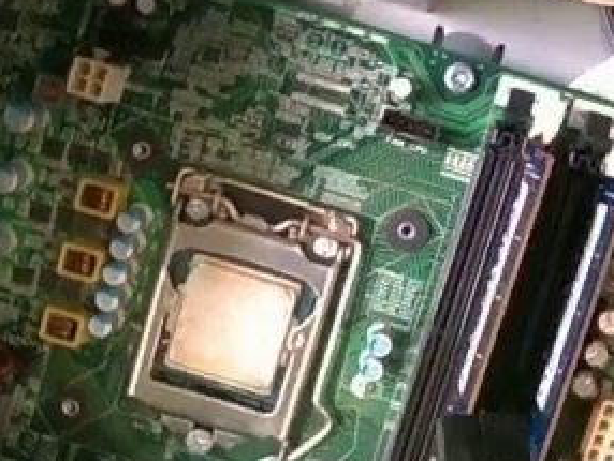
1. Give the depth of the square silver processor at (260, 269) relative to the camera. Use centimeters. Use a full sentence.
Measured from the camera, the square silver processor at (260, 269) is 22.8 centimeters away.
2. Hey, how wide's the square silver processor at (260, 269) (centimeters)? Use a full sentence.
The square silver processor at (260, 269) has a width of 5.1 centimeters.
